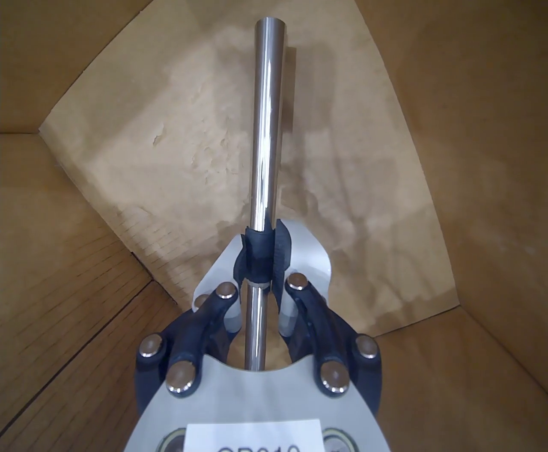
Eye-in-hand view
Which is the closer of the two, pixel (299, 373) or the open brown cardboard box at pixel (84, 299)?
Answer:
pixel (299, 373)
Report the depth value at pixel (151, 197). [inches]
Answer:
6.1 in
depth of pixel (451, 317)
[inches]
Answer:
6.4 in
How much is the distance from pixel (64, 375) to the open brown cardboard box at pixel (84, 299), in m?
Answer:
0.042 m
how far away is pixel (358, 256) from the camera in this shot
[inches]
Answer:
6.2 in
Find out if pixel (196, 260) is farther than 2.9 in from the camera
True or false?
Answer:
true
